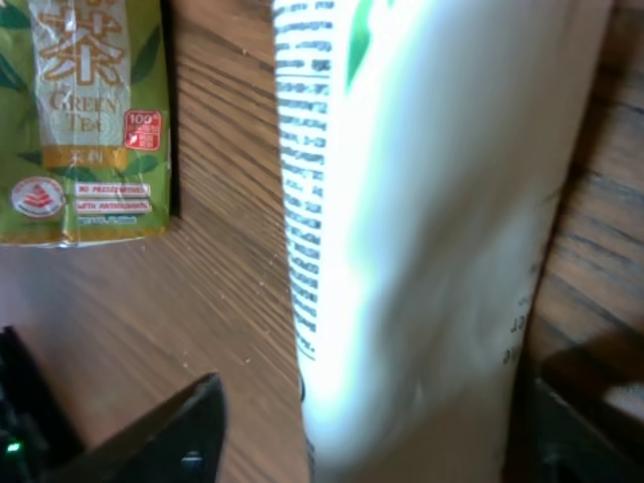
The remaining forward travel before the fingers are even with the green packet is 0.069 meters.
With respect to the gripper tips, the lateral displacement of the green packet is 0.099 meters to the left.
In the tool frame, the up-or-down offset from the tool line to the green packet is 0.056 meters up.
